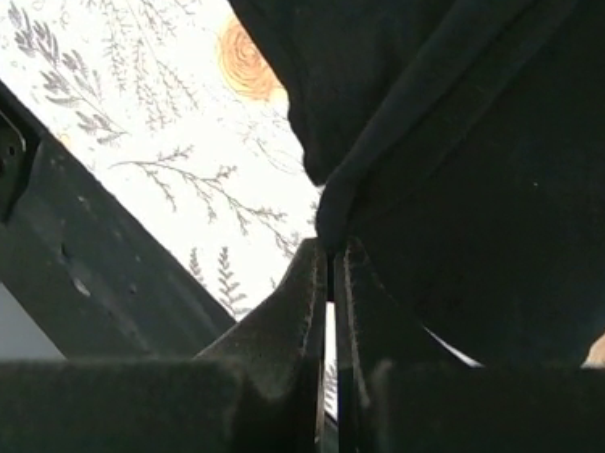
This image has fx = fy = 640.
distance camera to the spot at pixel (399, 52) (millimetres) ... 225
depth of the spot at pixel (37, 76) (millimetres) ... 351
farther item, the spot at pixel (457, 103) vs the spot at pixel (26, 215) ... spot at pixel (26, 215)
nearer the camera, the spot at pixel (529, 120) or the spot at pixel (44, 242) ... spot at pixel (529, 120)
